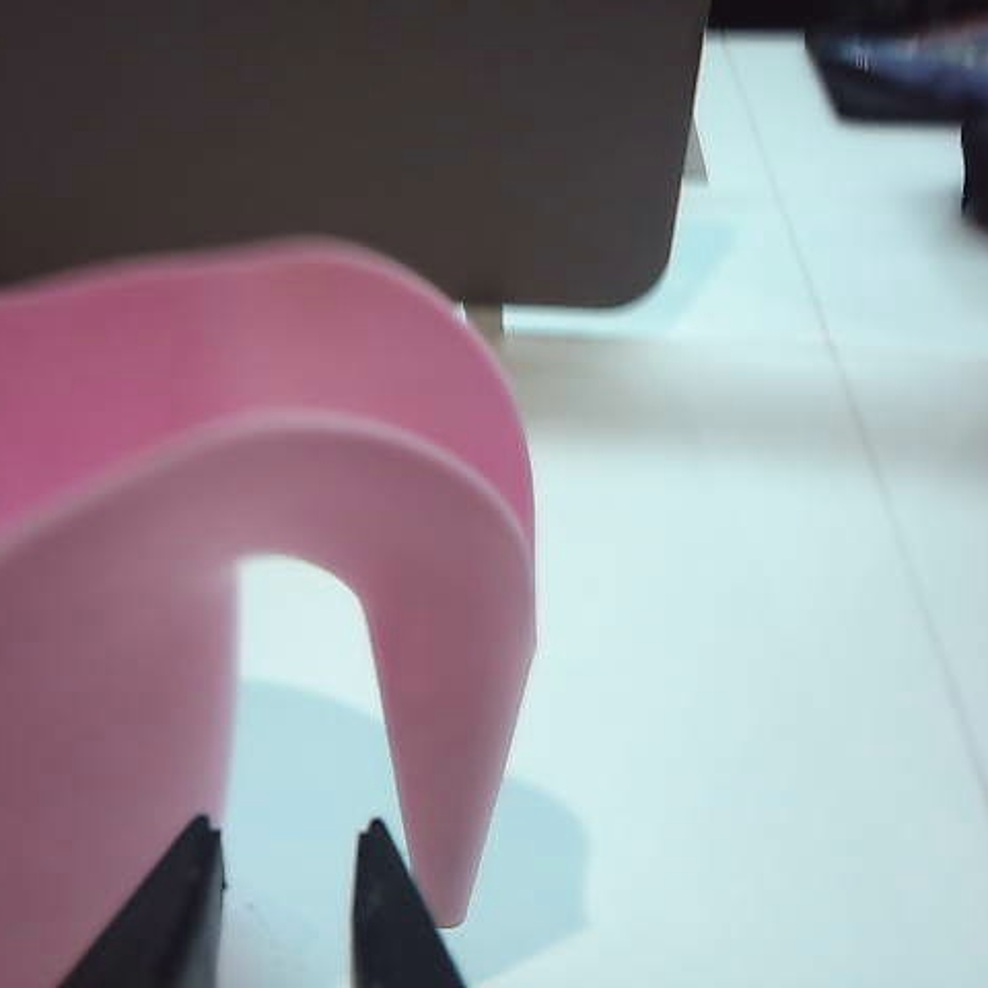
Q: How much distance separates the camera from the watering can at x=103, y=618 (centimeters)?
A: It's about 13 centimetres away.
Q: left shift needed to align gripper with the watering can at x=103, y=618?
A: yep
